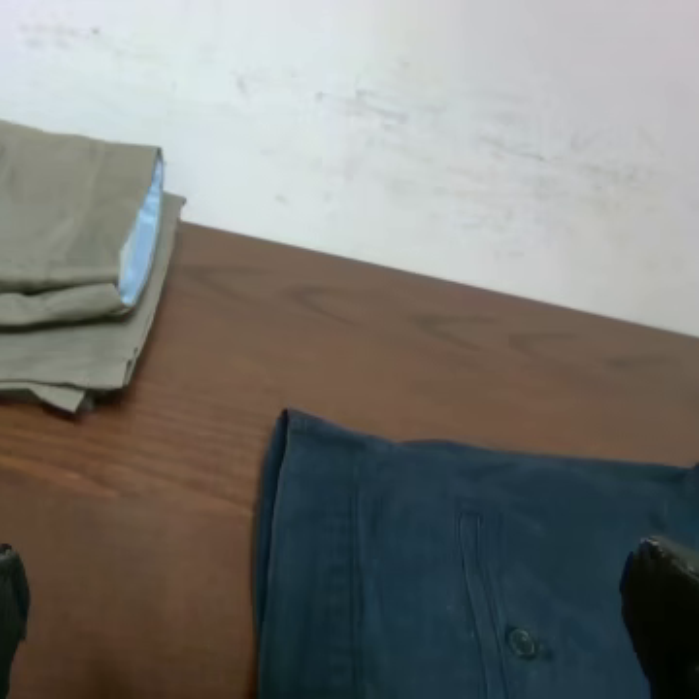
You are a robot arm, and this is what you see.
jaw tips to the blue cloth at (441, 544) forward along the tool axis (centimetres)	18.3
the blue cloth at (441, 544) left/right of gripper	right
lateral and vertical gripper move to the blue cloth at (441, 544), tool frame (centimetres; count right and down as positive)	(6.1, 16.6)
